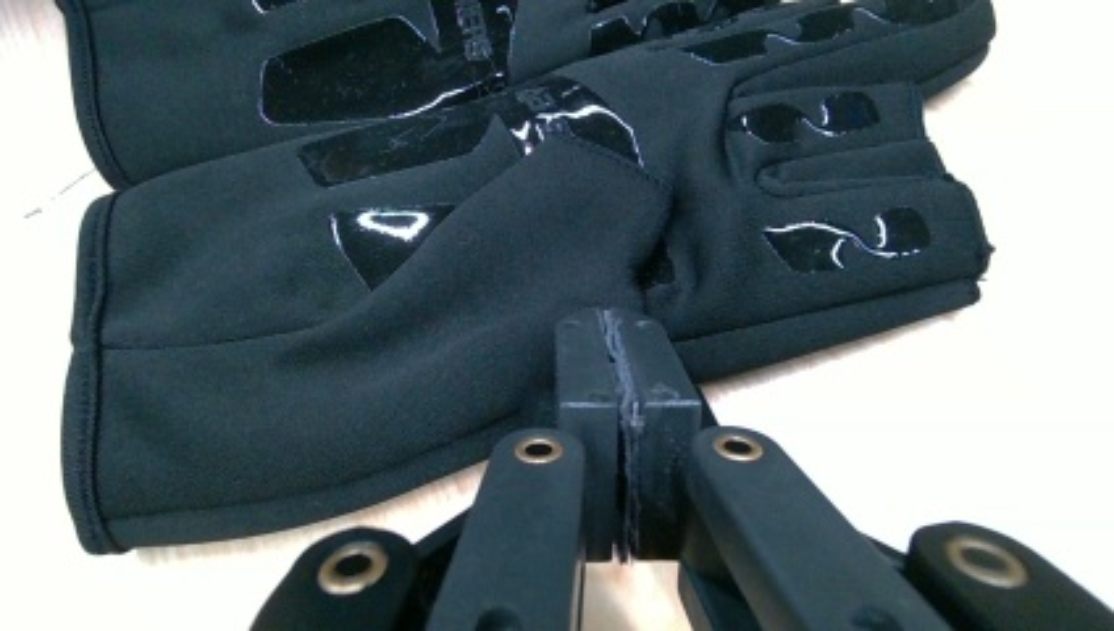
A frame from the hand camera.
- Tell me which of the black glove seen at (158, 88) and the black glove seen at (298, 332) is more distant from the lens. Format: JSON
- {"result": "black glove seen at (158, 88)"}
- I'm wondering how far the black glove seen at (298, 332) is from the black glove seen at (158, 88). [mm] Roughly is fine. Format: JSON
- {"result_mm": 112}
